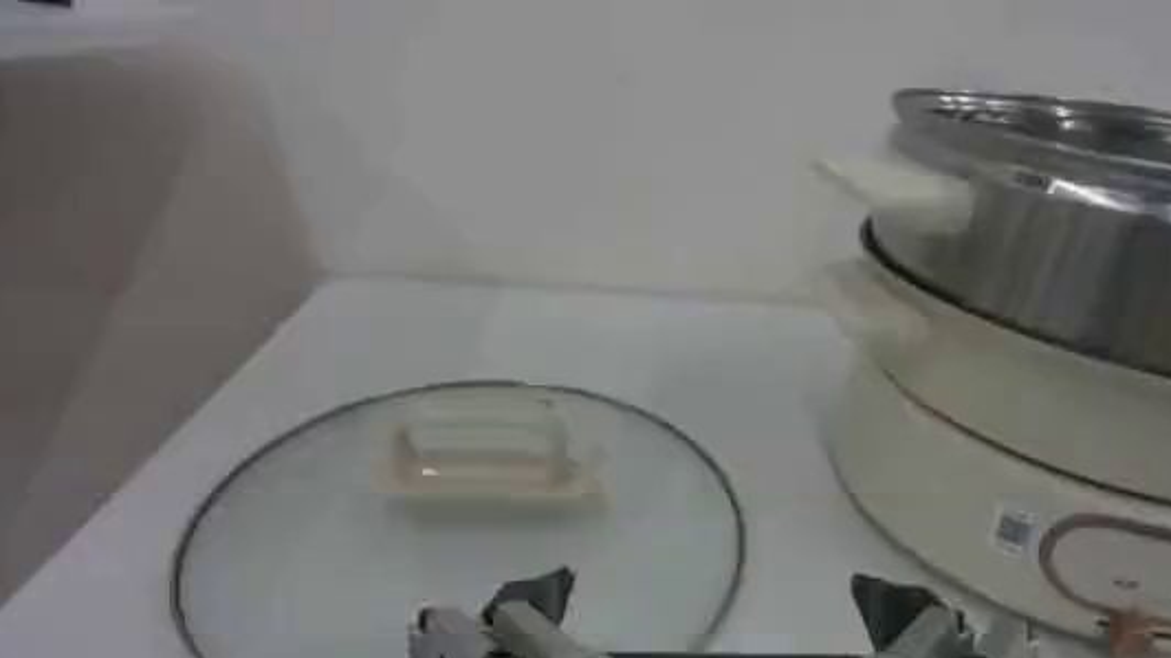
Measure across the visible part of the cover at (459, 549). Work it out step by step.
Actual span ≈ 28.7 cm
Opposite edges: (190, 647), (712, 458)
Span in pixels = sqrt((712 - 190)^2 + (647 - 458)^2) = 555 px
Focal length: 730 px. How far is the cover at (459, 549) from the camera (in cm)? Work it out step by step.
Depth = focal length * actual span / span in pixels = 730 * 28.7 / 555 = 37.7 cm
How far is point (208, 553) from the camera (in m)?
0.35
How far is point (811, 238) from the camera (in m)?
0.67
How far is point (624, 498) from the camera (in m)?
0.43
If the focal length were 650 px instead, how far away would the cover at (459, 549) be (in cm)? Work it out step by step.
Depth = focal length * actual span / span in pixels = 650 * 28.7 / 555 = 33.6 cm
